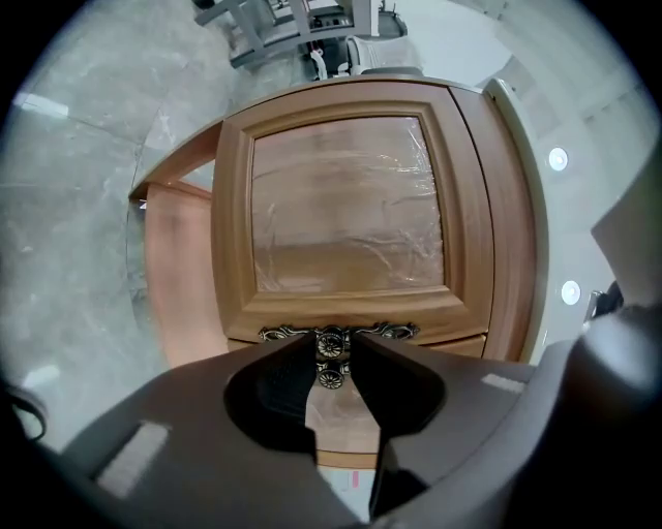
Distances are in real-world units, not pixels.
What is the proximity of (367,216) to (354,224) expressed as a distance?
1.3 centimetres

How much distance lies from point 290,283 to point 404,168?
14.2 centimetres

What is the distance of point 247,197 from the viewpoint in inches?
5.30

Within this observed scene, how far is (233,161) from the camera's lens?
135 mm

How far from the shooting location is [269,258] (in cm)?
13.4

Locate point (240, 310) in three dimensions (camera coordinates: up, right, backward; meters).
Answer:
(-0.049, -0.091, -0.136)

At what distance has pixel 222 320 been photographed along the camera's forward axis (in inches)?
5.52

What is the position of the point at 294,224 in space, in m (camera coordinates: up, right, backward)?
(0.032, -0.034, -0.130)

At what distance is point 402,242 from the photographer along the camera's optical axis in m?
0.120

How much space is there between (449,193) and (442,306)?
3.88 inches

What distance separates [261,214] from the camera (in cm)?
13.4

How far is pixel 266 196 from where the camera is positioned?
133mm

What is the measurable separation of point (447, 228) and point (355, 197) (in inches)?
3.28

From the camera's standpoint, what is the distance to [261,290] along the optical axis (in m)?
0.135
